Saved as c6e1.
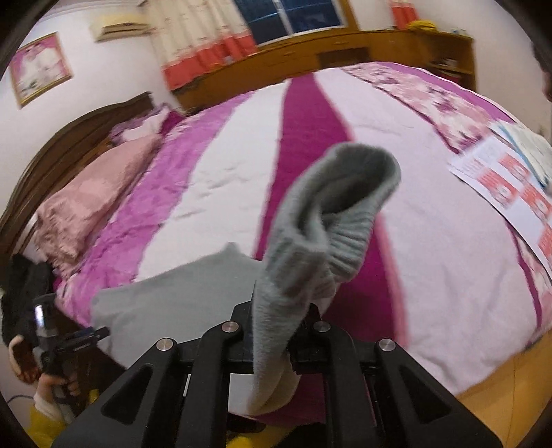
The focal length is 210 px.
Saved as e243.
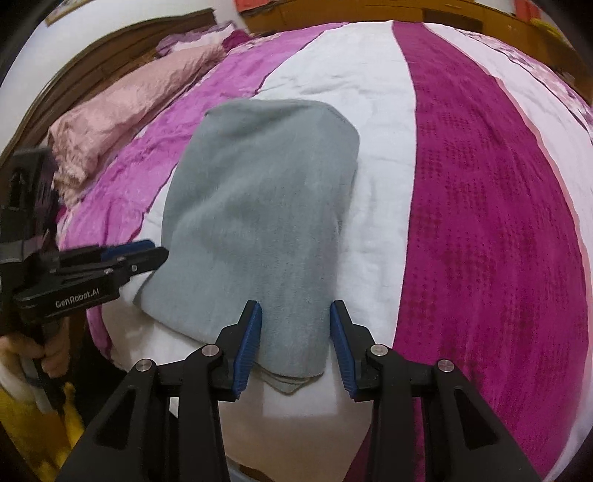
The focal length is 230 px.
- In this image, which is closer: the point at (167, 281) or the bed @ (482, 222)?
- the bed @ (482, 222)
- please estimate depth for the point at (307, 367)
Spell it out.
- ninety-eight millimetres
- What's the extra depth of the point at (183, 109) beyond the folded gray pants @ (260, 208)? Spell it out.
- three hundred forty-seven millimetres
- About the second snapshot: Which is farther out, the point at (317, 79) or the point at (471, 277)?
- the point at (317, 79)
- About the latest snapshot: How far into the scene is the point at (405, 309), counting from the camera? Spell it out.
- one hundred eleven millimetres
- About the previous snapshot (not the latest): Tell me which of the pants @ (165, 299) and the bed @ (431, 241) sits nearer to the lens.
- the bed
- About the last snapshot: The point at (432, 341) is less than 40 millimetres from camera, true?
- no
